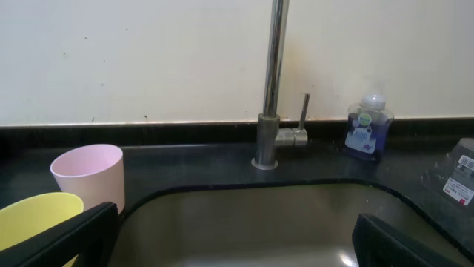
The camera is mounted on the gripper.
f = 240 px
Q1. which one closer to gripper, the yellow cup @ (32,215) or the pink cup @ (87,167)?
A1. the yellow cup

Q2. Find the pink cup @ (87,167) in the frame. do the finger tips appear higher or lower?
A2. lower

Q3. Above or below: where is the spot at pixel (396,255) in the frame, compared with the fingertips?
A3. below

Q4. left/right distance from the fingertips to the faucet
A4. right 0.059 metres

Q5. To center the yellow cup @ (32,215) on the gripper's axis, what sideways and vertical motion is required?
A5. left 0.201 metres / down 0.103 metres

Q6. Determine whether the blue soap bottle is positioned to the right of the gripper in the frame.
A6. yes

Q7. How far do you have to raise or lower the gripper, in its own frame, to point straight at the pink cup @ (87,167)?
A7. down 0.112 metres

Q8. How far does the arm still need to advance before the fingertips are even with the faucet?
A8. 0.288 metres

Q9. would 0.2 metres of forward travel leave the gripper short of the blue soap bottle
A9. yes

